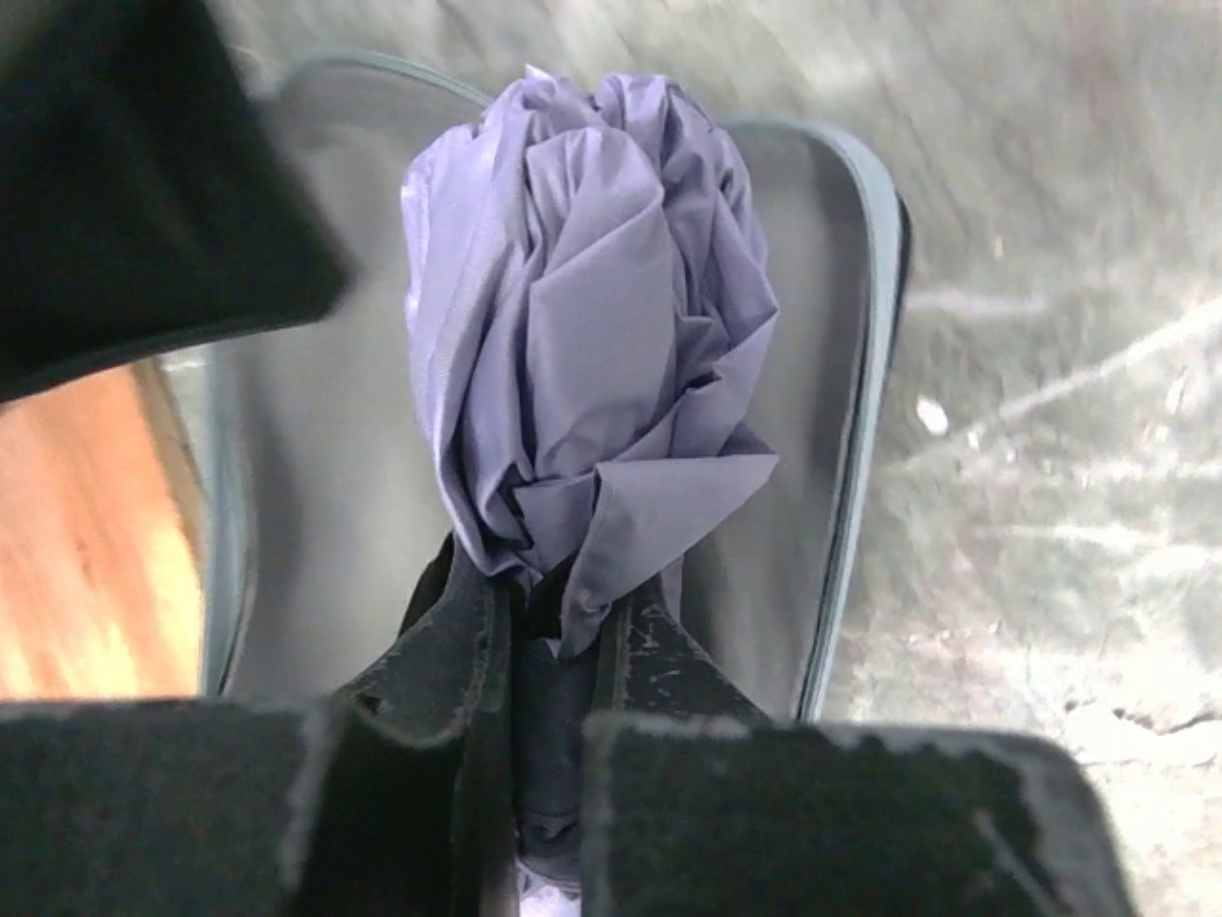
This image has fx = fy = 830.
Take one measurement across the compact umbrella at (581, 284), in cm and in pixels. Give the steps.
Actual size ≈ 6.9 cm
Opposite edges: (537, 70), (643, 583)
Apparent size = √((643 − 537)² + (583 − 70)²) = 524 px
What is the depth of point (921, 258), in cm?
18.1
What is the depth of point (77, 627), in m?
0.319
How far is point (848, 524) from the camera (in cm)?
19.6
